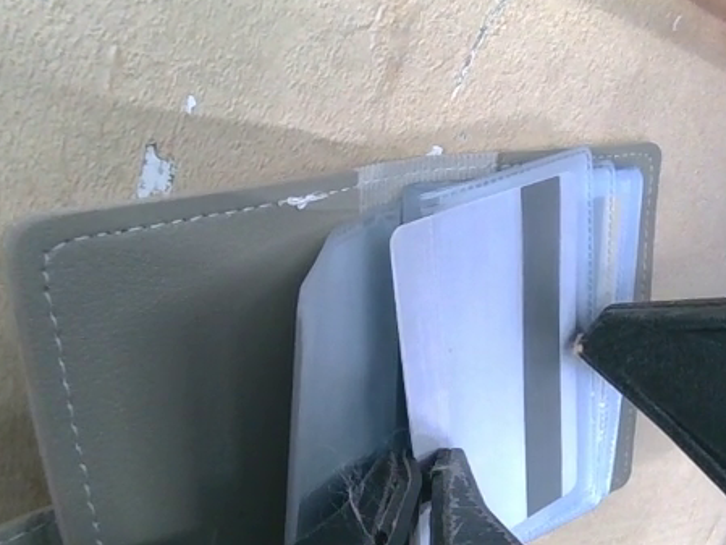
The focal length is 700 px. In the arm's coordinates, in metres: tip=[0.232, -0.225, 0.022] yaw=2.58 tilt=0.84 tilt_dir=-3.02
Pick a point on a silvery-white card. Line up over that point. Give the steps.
Silvery-white card: at (481, 343)
Where the gripper would land: (390, 443)
Error right in the picture: about 0.016 m
Error up in the picture: about 0.024 m
Picture right, in the arm's axes = (cos(yaw), sin(yaw)) = (cos(2.58), sin(2.58)) = (-0.846, 0.533)
Picture up, in the arm's axes = (-sin(yaw), cos(yaw)) = (-0.533, -0.846)
Move = error right * picture right + error up * picture up = 0.016 * (-0.846, 0.533) + 0.024 * (-0.533, -0.846) = (-0.026, -0.012) m
New position = tip + move = (0.232, -0.225) + (-0.026, -0.012) = (0.206, -0.237) m
Distance to move = sqrt((-0.026)^2 + (-0.012)^2) = 0.029 m
Lined up already (within 0.02 m)? 0.029 >= 0.02, so no
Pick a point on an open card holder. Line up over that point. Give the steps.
Open card holder: at (172, 343)
Where the gripper would land: (390, 443)
Error right in the picture: about -0.045 m
Error up in the picture: about 0.034 m
Picture right, in the arm's axes = (cos(yaw), sin(yaw)) = (cos(2.58), sin(2.58)) = (-0.846, 0.533)
Picture up, in the arm's axes = (-sin(yaw), cos(yaw)) = (-0.533, -0.846)
Move = error right * picture right + error up * picture up = -0.045 * (-0.846, 0.533) + 0.034 * (-0.533, -0.846) = (0.020, -0.053) m
New position = tip + move = (0.232, -0.225) + (0.020, -0.053) = (0.252, -0.278) m
Distance to move = sqrt(0.020^2 + (-0.053)^2) = 0.057 m
Lined up already (within 0.02 m)? 0.057 >= 0.02, so no
